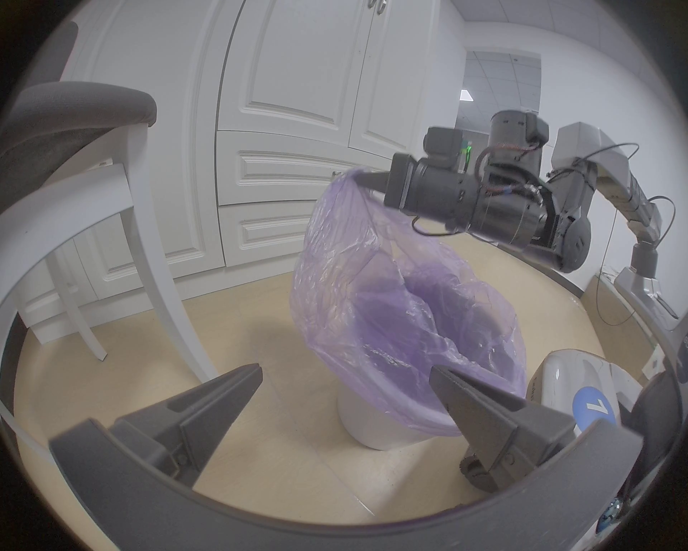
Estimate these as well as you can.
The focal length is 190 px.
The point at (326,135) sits 0.475 metres from the camera.
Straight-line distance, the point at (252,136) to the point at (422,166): 0.429 metres.
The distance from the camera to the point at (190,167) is 0.309 metres.
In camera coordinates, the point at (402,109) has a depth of 0.570 metres.
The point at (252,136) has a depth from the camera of 0.357 metres.
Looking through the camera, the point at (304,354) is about 0.405 metres away.
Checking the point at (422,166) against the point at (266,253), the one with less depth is the point at (422,166).
